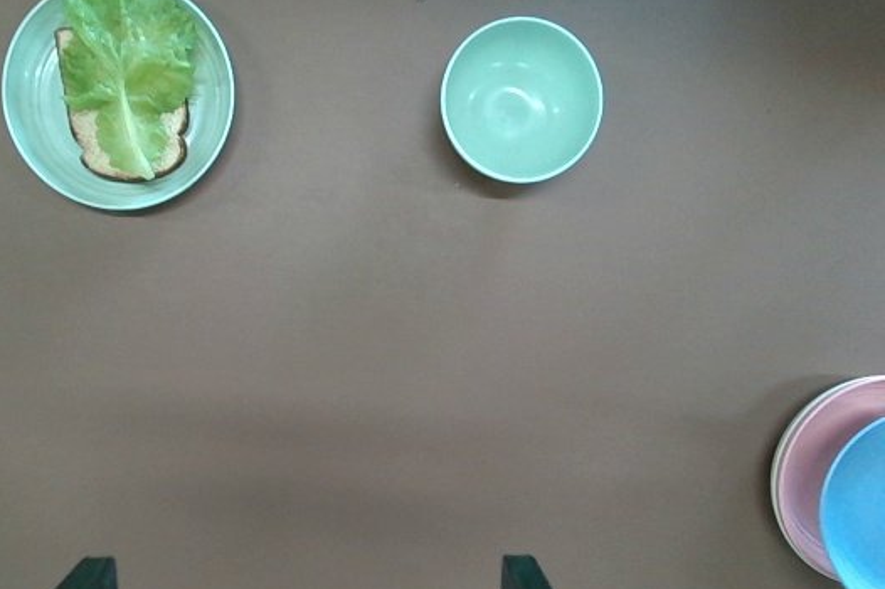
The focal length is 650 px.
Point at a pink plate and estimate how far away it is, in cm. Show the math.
Position in the image: (820, 433)
Edges: (795, 548), (845, 383)
Span in pixels = sqrt((845 - 795)^2 + (548 - 383)^2) = 172 px
Actual span: about 15.6 cm
Depth = focal length * actual span / span in pixels = 650 * 15.6 / 172 = 59.0 cm
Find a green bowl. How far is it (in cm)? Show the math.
Position in the image: (520, 90)
Edges: (521, 17), (521, 182)
Span in pixels = 182 - 17 = 165 px
Actual span: about 13.4 cm
Depth = focal length * actual span / span in pixels = 650 * 13.4 / 165 = 52.8 cm
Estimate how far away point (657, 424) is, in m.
0.606
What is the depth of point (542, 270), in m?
0.594
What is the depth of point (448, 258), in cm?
59.2
